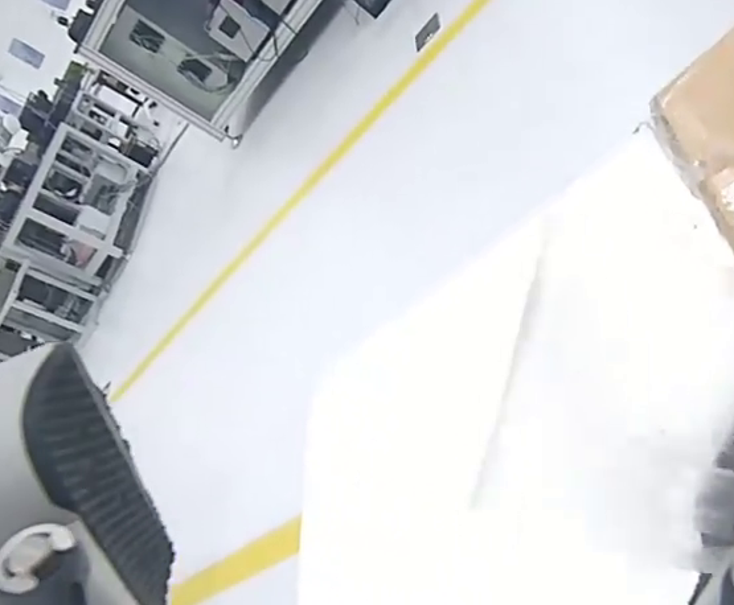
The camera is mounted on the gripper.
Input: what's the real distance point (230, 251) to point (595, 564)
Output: roughly 270cm
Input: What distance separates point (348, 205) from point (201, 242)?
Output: roughly 138cm
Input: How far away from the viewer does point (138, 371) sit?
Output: roughly 326cm
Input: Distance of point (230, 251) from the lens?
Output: roughly 288cm
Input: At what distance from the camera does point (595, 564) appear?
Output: roughly 30cm
